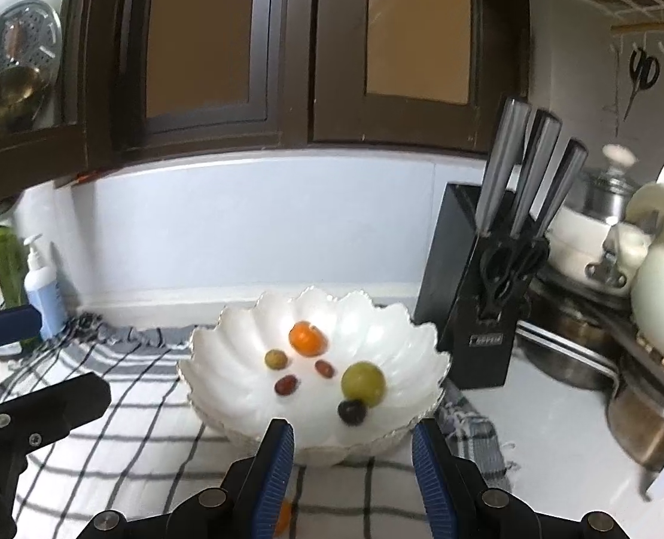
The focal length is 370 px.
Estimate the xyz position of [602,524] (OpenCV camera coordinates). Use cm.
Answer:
(6.0, 5.3, 5.0)

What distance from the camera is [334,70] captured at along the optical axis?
509 mm

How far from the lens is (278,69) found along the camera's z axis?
573mm

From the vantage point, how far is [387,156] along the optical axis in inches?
20.26

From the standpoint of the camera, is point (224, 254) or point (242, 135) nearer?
point (224, 254)

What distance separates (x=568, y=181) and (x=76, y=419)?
37.9 cm

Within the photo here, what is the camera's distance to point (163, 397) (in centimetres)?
39.8

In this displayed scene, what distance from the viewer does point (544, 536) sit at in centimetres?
5.5

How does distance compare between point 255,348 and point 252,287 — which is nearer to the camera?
point 255,348

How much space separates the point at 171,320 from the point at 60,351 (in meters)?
0.20

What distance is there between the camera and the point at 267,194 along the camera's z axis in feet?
1.68

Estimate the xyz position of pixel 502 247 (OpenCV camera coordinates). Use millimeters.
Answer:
(157, -24, 318)

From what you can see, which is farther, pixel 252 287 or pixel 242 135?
pixel 242 135

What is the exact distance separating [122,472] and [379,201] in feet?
1.54

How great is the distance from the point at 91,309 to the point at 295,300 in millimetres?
368

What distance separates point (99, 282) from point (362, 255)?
0.44 m

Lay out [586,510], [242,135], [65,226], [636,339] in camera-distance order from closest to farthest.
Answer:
[586,510] < [636,339] < [65,226] < [242,135]

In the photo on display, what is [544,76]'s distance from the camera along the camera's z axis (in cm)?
47.1

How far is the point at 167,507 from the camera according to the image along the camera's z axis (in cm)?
25.5

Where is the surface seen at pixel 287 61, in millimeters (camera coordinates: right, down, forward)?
(-71, -323, 503)

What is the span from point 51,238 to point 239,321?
1.266 feet

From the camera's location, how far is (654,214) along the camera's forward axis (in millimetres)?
258

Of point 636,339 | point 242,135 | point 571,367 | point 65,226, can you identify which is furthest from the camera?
point 242,135
